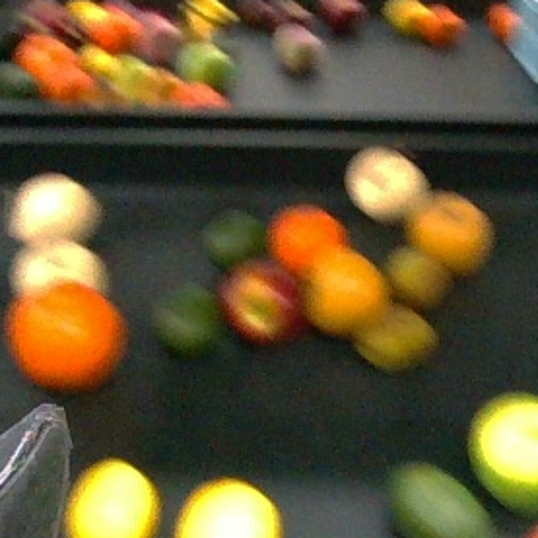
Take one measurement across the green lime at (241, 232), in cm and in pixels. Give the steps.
Real span: about 7.3 cm
Opposite edges: (206, 250), (262, 223)
Span in the image = sqrt((262 - 206)^2 + (250 - 223)^2) = 62 px
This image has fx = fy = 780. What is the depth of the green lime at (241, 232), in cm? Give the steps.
Depth = focal length * real span / span in the image = 780 * 7.3 / 62 = 91.8 cm
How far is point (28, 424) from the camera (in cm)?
9.1
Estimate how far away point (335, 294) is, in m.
0.752
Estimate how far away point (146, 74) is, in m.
1.231
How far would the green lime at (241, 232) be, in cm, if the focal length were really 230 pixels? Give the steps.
Depth = focal length * real span / span in the image = 230 * 7.3 / 62 = 27.1 cm
